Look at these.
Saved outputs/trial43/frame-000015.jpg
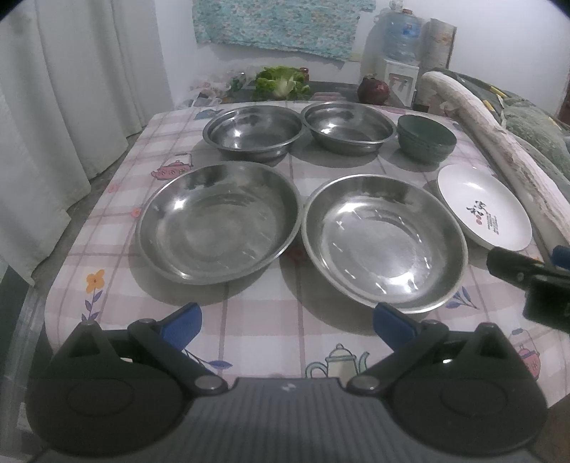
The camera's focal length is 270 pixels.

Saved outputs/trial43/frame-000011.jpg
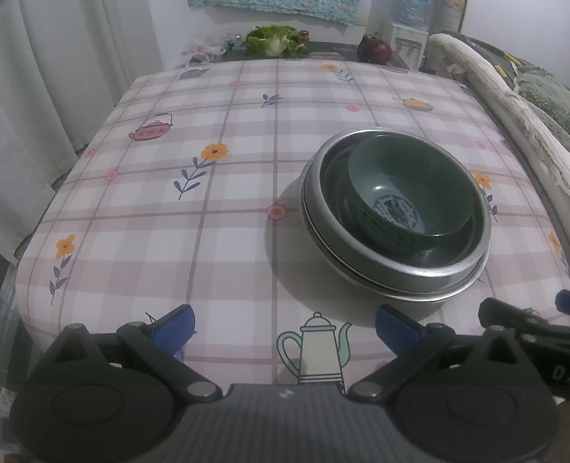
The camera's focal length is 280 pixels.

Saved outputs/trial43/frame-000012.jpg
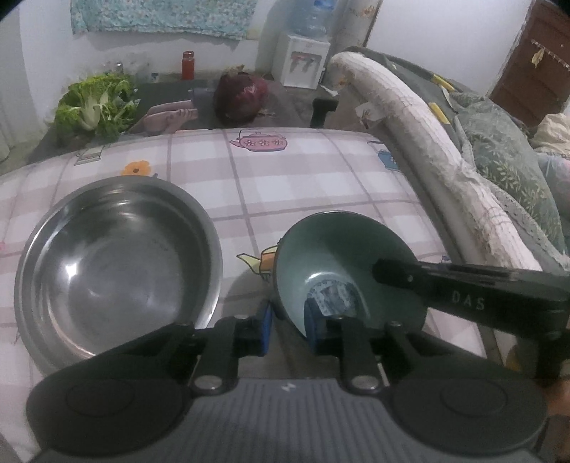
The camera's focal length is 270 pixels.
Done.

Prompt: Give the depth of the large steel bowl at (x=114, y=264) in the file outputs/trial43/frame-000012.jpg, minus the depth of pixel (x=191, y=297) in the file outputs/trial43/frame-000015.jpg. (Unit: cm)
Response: -7.3 centimeters

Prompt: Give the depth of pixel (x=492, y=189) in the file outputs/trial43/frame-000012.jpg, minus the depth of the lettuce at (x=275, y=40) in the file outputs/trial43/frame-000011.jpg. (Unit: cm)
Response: -33.0 centimeters

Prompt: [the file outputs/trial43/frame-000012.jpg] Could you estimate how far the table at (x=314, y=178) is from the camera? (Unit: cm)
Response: ~30.5 centimeters

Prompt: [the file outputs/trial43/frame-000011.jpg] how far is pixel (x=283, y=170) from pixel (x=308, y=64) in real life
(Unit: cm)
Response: ~35.1 centimeters

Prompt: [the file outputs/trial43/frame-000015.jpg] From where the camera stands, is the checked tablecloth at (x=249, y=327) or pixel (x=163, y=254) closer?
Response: The checked tablecloth at (x=249, y=327)

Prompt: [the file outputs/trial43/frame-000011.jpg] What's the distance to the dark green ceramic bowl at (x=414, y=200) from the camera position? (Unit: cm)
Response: ~26.7 centimeters

